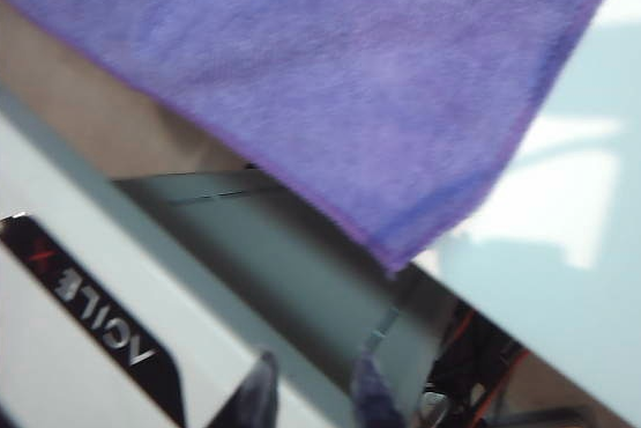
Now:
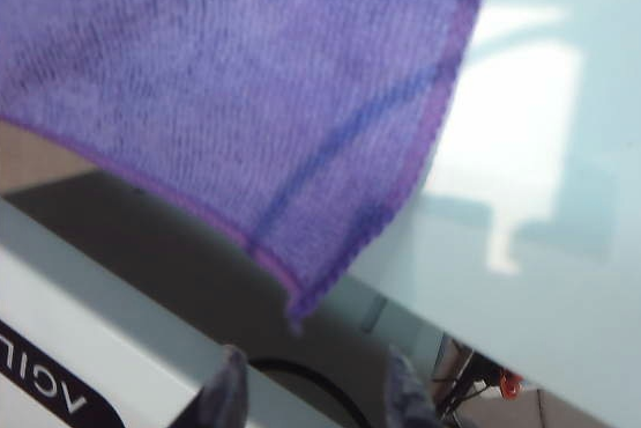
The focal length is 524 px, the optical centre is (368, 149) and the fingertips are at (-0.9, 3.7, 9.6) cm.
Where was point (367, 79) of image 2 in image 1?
[465, 119]
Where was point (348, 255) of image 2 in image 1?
[429, 236]
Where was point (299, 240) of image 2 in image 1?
[389, 224]
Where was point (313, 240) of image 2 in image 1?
[401, 226]
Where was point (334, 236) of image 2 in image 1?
[418, 224]
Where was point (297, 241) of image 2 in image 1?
[387, 225]
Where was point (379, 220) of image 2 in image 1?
[454, 218]
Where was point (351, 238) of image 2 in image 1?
[433, 226]
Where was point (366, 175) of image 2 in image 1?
[449, 186]
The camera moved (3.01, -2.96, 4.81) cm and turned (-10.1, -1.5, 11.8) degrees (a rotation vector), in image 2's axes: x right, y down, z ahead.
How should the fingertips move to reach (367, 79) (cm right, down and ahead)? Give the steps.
Same point in image 1: (465, 119)
Lens distortion: small
Corrected for the turn = (465, 119) rotated by (10.1, 1.5, -11.8) degrees = (464, 3)
Disparity in x = 464 − 367 = 97 px
Pixels from centre = 464 − 368 = 96 px
Depth = (focal length × move right − pixels from centre × move ahead) ÷ disparity = (524 × 3.01 − 96 × 4.81) ÷ 97 = (1577.24 − 461.76) ÷ 97 = 1115.48 ÷ 97 = 11.5 cm
Right of the camera = (x − centre x) × depth ÷ focal length = (367 − 368) × 11.5 ÷ 524 = 0.0 cm
Down from the camera = (y − centre y) × depth ÷ focal length = (79 − 149) × 11.5 ÷ 524 = -1.5 cm
From the fingertips = (right, down, depth) − fingertips = (0.0, -1.5, 11.5) − (-0.9, 3.7, 9.6) = (0.9, -5.2, 1.9) cm
Would closing now pinch that exact spot? no
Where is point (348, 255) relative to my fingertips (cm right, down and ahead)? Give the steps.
Same point in image 1: (429, 236)
Lens distortion: small
Corrected for the turn = (429, 236) rotated by (10.1, 1.5, -11.8) degrees = (449, 128)
Disparity in y = 128 − 255 = -127 px
Pixels from centre = 128 − 149 = -21 px
Depth = (focal length × move down − pixels from centre × move ahead) ÷ disparity = (524 × (-2.96) − (-21) × 4.81) ÷ (-127) = (-1551.04 − (-101.01)) ÷ (-127) = -1450.03 ÷ (-127) = 11.4 cm
Right of the camera = (x − centre x) × depth ÷ focal length = (348 − 368) × 11.4 ÷ 524 = -0.4 cm
Down from the camera = (y − centre y) × depth ÷ focal length = (255 − 149) × 11.4 ÷ 524 = 2.3 cm
From the fingertips = (right, down, depth) − fingertips = (-0.4, 2.3, 11.4) − (-0.9, 3.7, 9.6) = (0.5, -1.4, 1.8) cm
Would closing now pinch that exact spot? no
